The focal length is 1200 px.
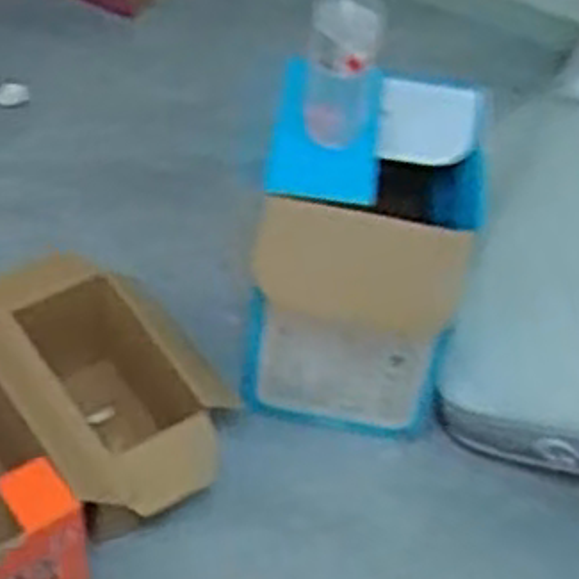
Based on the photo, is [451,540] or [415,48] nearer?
[451,540]

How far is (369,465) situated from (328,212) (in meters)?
0.369

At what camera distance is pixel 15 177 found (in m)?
1.722

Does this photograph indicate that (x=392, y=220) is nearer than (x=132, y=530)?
Yes

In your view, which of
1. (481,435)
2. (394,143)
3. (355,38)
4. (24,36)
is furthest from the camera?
(24,36)

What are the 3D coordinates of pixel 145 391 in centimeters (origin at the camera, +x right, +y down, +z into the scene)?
(-17.7, 12.4, 145.5)

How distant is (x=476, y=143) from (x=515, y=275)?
32.4 cm

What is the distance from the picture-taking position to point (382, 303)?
1.311 metres

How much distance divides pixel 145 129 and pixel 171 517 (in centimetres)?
64.0

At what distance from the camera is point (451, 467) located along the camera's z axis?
1.460 m

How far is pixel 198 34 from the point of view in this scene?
1.866 m

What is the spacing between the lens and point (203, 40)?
1856mm

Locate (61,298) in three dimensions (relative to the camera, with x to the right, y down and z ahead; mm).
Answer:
(-270, 10, 1402)

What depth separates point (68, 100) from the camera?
1780 mm

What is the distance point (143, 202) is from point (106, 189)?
2.33 inches

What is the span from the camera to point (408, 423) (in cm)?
147.7

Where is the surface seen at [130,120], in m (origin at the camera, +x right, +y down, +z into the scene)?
(-0.237, -0.252, 1.782)

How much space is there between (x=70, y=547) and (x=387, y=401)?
434mm

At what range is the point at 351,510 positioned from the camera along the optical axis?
56.27 inches

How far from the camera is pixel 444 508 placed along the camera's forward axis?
4.703ft

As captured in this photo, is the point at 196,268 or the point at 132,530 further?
the point at 196,268

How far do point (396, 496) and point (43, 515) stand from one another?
0.452 m

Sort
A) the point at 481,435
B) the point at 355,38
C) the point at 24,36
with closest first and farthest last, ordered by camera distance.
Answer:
1. the point at 355,38
2. the point at 481,435
3. the point at 24,36
